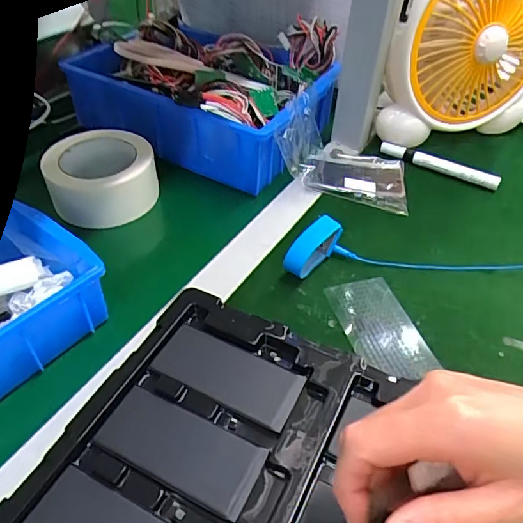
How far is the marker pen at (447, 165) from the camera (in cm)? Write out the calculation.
Opposite edges: (380, 147), (499, 184)
True span parallel to the image plane ≈ 15.0 cm
Span in the image = √((499 − 380)² + (184 − 147)²) = 125 px
Focal length ≈ 470 px
Depth = focal length × true span / span in the image = 470 × 15.0 / 125 = 56.4 cm
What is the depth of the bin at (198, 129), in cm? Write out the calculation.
Opposite edges: (60, 67), (334, 89)
True span parallel to the image plane ≈ 33.6 cm
Span in the image = √((334 − 60)² + (89 − 67)²) = 275 px
Depth = focal length × true span / span in the image = 470 × 33.6 / 275 = 57.4 cm
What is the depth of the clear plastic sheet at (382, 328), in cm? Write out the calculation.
Opposite edges: (347, 282), (411, 379)
True span parallel to the image plane ≈ 10.0 cm
Span in the image = √((411 − 347)² + (379 − 282)²) = 116 px
Depth = focal length × true span / span in the image = 470 × 10.0 / 116 = 40.5 cm
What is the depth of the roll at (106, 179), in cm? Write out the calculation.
Opposite edges: (43, 179), (158, 179)
True span parallel to the image plane ≈ 12.2 cm
Span in the image = 158 − 43 = 115 px
Depth = focal length × true span / span in the image = 470 × 12.2 / 115 = 49.9 cm
